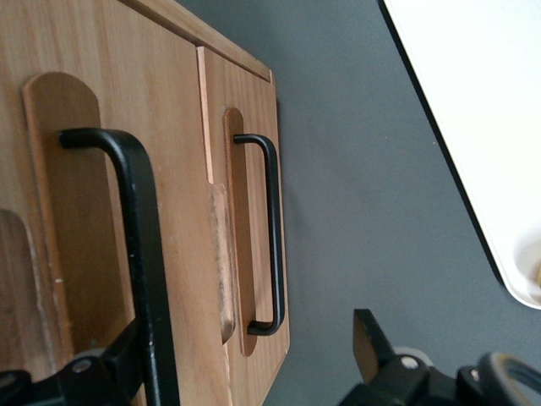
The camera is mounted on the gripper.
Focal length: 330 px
Input: Can you estimate how far the spot at (x=269, y=85) is from the matching handle located at (x=272, y=237) in millimetres?
Output: 176 millimeters
